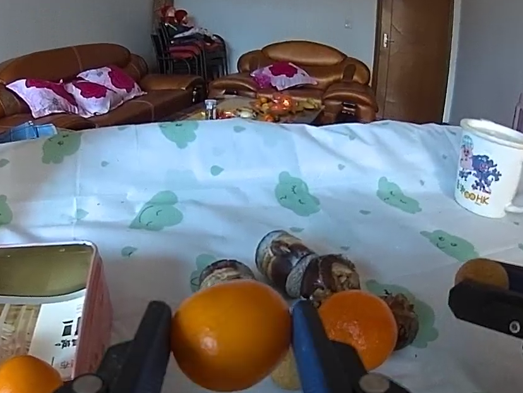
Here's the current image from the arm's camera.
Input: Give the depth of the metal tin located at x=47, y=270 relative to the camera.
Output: ~9.2 in.
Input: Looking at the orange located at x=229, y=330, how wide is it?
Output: ~1.4 in.
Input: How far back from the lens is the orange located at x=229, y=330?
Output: ~4.1 in.
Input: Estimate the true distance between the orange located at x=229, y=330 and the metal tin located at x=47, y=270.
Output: ~7.0 in.
